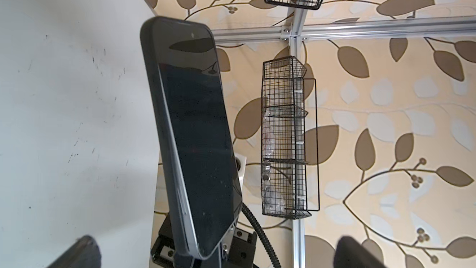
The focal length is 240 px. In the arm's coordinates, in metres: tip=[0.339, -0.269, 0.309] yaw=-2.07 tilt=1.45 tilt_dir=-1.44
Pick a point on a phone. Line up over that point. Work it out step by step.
Phone: pixel (179, 50)
Where the gripper would land: left of the image
Gap right in the image: about 0.047 m
Gap up in the image: about 0.098 m
Image right, in the arm's axes = (cos(yaw), sin(yaw)) = (cos(-2.07), sin(-2.07)) = (-0.479, -0.878)
Image up, in the arm's axes = (-sin(yaw), cos(yaw)) = (0.878, -0.479)
Move = gap right * image right + gap up * image up = 0.047 * (-0.479, -0.878) + 0.098 * (0.878, -0.479) = (0.064, -0.088) m
New position = tip + move = (0.339, -0.269) + (0.064, -0.088) = (0.403, -0.357) m
Distance to move = sqrt(0.064^2 + (-0.088)^2) = 0.109 m
Already lined up (within 0.02 m)? 0.109 >= 0.02, so no
